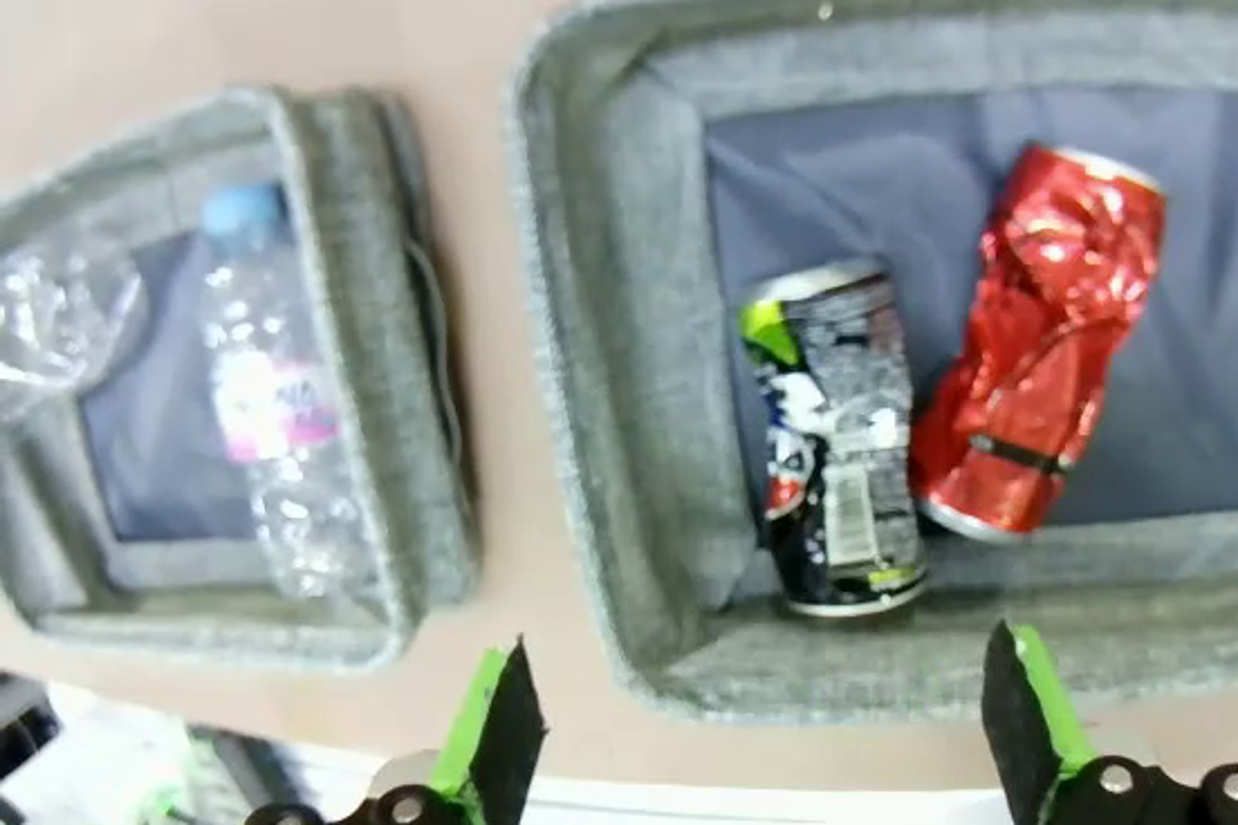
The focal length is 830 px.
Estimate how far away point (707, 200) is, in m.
0.28
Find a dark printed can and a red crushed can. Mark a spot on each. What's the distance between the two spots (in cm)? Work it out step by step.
Dark printed can: pixel (835, 438), depth ≈ 25.2 cm
Red crushed can: pixel (1037, 344), depth ≈ 24.2 cm
Difference across the image ≈ 6.9 cm
Depth difference = 25.2 − 24.2 = 1.0 cm
Straight-line distance = √(difference across the image² + depth difference²) = √(6.9² + 1.0²) = 7.0 cm
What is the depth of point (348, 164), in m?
0.25
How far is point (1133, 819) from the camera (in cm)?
8.4
